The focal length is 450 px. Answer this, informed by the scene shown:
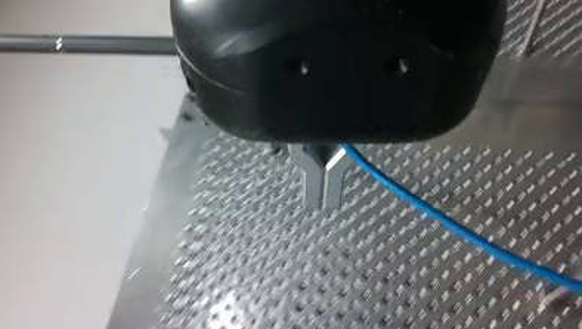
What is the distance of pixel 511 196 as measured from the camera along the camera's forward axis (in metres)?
0.447

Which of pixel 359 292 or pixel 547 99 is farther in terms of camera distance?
pixel 547 99

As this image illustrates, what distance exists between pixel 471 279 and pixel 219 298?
0.241m

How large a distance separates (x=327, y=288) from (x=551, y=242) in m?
0.212

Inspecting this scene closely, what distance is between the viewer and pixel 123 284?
47.1 centimetres

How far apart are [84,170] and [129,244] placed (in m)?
0.131

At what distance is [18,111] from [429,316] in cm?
60.1

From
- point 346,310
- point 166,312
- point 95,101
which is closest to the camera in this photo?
point 346,310

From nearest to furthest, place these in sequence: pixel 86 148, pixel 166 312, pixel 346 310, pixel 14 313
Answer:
pixel 346 310 < pixel 166 312 < pixel 14 313 < pixel 86 148

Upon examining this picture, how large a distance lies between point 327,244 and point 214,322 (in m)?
0.134

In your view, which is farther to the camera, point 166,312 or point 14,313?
point 14,313

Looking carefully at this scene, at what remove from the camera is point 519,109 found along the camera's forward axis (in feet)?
1.623

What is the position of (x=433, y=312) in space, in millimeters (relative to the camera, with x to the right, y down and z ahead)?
(129, 133, 407)

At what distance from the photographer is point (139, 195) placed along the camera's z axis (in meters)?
0.530

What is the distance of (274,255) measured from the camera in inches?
18.02

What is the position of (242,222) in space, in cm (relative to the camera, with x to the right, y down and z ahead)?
(-5.2, 6.2, 48.3)

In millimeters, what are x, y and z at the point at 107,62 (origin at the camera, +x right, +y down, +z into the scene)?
(-274, -152, 670)

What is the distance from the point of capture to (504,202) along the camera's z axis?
0.446 m

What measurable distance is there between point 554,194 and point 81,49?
67.6 cm

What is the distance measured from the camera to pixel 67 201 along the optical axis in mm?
541

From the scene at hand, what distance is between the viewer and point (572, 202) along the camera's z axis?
435 millimetres

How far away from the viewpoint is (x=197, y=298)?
1.474ft
